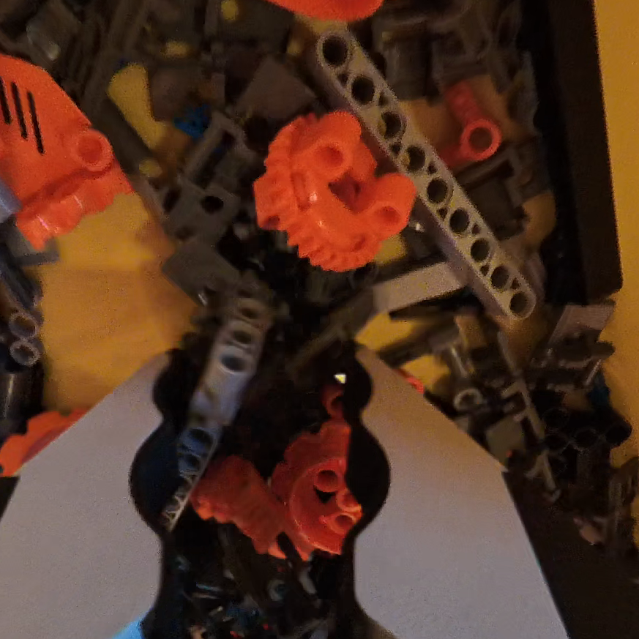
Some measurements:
Is the spot at (219, 159) located more distant from the camera compared to the spot at (70, 384)? Yes or no?
no

the spot at (221, 518) or the spot at (104, 522) nearer to camera
Tell me briefly.
Closer: the spot at (104, 522)

Which is at less depth: the spot at (613, 577) or the spot at (549, 47)? Answer in a sentence.
That would be the spot at (613, 577).

The orange gear at (315, 495) is how far from the camera? A rough figure will do. Tell me briefly.
About 123 mm from the camera.

Determine the distance from the orange gear at (315, 495) to the spot at (221, 518). A rough figure will do. Tell me briefly.
Around 22 mm, point to point.

Tell me the distance between the camera and the spot at (242, 308). A rough figure will do. Tell me briefly.
Close to 119 mm.

